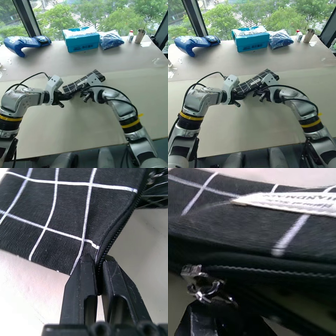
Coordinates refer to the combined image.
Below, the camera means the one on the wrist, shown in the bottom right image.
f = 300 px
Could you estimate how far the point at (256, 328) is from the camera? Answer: Around 7.5 cm.
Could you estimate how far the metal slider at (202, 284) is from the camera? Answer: Around 8.0 cm.
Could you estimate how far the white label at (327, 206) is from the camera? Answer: Around 9.3 cm.
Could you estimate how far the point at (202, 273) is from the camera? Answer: Around 7.8 cm.
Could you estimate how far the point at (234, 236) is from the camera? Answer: Around 8.0 cm.
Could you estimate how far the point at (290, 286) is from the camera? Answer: Around 7.1 cm.
